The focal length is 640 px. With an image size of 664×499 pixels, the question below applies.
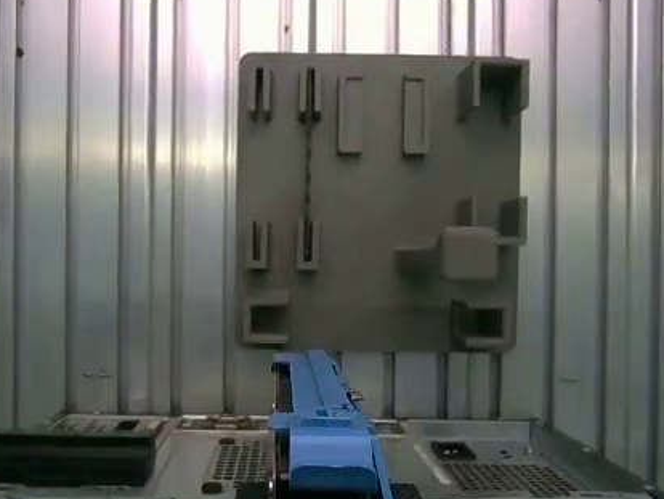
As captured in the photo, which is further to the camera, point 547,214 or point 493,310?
point 547,214

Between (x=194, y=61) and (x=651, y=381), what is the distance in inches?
16.44

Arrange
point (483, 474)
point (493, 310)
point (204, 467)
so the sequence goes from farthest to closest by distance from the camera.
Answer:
point (493, 310) > point (483, 474) > point (204, 467)

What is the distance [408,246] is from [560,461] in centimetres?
17.5

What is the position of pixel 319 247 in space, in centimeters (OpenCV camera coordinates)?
(-0.9, -0.1, 46.7)

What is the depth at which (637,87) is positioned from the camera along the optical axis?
49.7 centimetres

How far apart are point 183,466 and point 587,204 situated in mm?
346

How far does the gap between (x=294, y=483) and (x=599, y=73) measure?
0.461 meters

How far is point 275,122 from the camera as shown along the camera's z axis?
0.467m

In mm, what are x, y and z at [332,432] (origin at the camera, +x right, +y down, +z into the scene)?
(0, 39, 135)

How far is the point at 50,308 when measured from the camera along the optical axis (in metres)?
0.461

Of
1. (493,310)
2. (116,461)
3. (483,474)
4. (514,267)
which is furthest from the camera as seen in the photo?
(514,267)

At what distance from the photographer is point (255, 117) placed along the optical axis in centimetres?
46.6

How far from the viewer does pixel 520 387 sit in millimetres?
483

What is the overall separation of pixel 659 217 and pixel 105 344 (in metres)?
0.427

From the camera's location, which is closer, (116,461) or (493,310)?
(116,461)

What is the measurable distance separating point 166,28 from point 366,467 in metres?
0.425

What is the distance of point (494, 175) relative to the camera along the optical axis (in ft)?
1.569

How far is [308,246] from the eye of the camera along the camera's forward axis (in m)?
0.449

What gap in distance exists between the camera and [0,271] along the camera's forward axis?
18.05 inches

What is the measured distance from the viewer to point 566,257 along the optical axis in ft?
1.603

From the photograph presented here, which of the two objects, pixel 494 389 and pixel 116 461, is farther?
pixel 494 389

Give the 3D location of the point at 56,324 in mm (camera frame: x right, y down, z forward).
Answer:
(-206, 57, 460)
